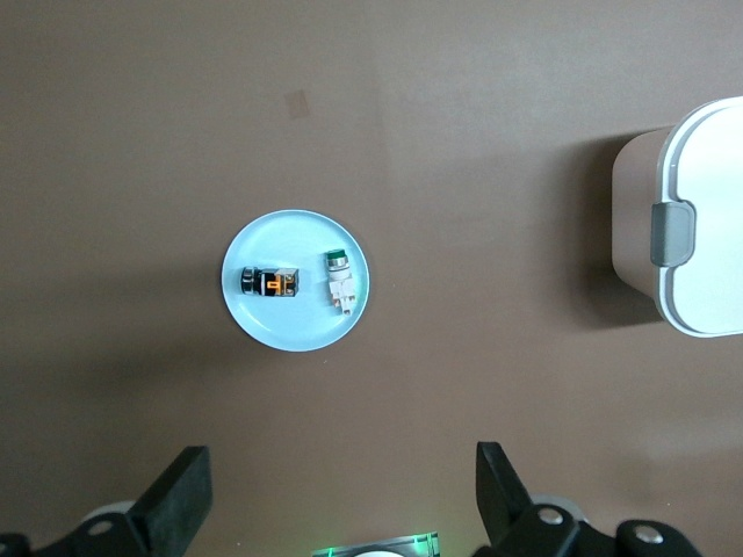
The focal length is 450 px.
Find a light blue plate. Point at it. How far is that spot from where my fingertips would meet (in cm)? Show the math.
Where the fingertips would meet: pixel (347, 452), depth ≈ 16.4 cm
Light blue plate: pixel (293, 238), depth ≈ 56.7 cm
Ahead = object depth - fingertip depth = 56.7 - 16.4 = 40.3 cm
Right of the fingertips ≈ -9.4 cm
Down from the fingertips ≈ -11.8 cm
Straight-line distance = sqrt(ahead^2 + right^2 + down^2) = sqrt(40.3^2 + (-9.4)^2 + (-11.8)^2) = 43.0 cm
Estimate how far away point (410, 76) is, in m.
0.530
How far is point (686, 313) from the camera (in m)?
0.458
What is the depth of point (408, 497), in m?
0.674
